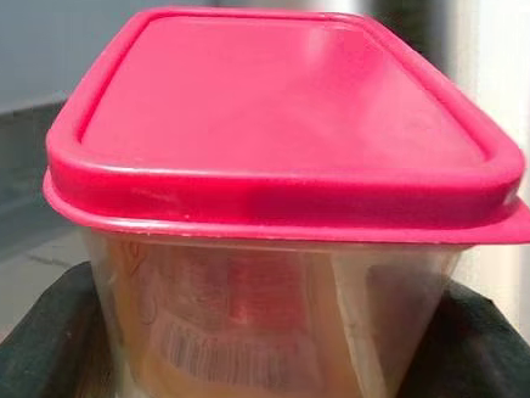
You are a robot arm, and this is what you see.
- Quick one: is the container at 278,184 under 1 inch wide?
- No.
